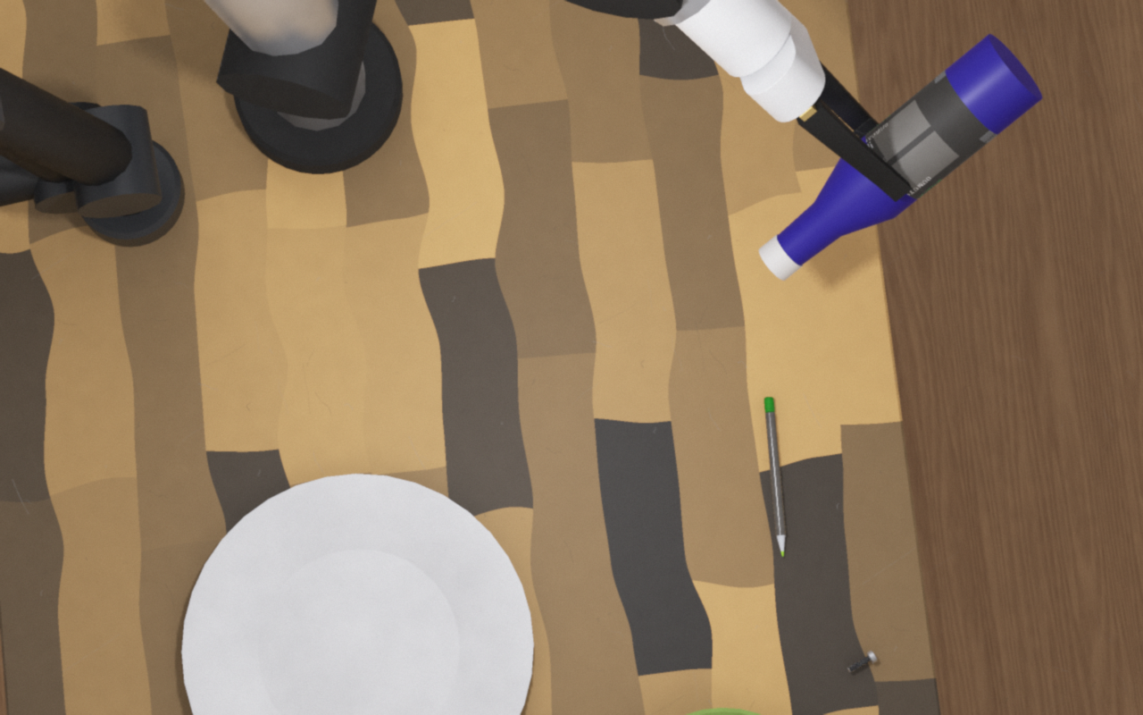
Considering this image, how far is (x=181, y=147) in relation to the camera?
2.449 m

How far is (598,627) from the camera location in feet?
7.817

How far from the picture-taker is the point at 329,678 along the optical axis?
237.1 cm

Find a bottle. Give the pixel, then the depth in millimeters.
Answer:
(913,150), 2256 millimeters

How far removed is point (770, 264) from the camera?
2.314 m

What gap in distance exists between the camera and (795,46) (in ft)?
7.168

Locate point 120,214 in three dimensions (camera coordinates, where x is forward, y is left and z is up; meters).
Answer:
(2.355, 0.337, 0.106)

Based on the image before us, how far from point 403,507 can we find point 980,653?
94.0 cm

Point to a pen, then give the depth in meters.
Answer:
(775,471), 2.397 meters

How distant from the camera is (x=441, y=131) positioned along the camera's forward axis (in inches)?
96.54

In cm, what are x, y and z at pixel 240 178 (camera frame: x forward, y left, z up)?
(244.5, 25.6, 13.9)

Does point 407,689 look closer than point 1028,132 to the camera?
Yes

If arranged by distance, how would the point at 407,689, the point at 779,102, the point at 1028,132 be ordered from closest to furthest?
the point at 779,102 → the point at 407,689 → the point at 1028,132

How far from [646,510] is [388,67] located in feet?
1.291

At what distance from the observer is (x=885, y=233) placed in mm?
3215

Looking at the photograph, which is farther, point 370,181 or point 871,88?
point 871,88

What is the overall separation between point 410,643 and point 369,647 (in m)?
0.031

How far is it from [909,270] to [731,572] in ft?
2.900

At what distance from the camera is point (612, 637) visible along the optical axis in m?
2.381
